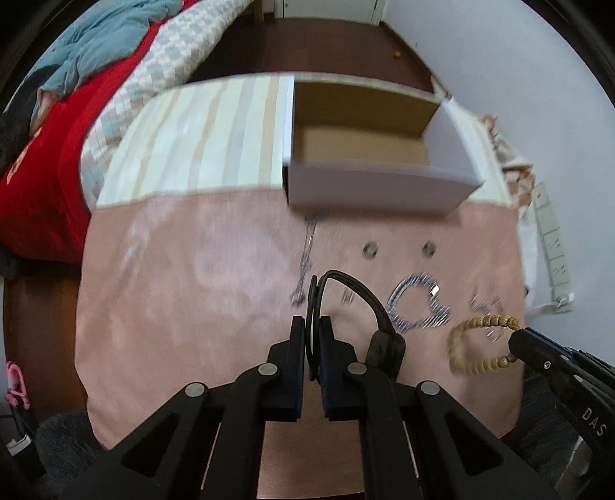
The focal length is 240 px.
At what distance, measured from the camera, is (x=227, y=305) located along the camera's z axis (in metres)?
0.192

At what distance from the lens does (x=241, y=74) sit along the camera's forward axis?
867 millimetres

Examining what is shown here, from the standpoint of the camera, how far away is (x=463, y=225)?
22.9 centimetres

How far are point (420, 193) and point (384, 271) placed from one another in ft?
0.262

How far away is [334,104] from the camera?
0.215 meters

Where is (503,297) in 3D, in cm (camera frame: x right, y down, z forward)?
(23.5, 4.4, 21.1)

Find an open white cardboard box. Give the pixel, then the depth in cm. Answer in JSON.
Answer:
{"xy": [376, 185], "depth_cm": 18.2}

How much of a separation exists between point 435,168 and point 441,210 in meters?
0.056

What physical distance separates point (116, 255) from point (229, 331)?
15.6 cm

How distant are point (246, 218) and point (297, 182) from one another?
6.4cm

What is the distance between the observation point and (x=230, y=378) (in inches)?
6.93

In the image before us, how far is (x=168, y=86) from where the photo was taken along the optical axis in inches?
11.76

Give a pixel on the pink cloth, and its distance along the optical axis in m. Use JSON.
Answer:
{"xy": [184, 300], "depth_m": 0.190}

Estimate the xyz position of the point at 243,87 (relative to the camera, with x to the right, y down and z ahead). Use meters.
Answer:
(-0.094, -0.251, 0.264)

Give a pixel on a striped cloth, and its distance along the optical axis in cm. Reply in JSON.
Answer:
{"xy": [199, 142], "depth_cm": 23.3}

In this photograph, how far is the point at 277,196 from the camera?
0.724 ft

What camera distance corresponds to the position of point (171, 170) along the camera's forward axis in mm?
221

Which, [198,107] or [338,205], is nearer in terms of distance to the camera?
[338,205]

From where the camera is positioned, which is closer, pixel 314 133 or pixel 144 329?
pixel 144 329

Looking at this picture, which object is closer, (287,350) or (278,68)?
(287,350)

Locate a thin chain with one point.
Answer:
(305,265)
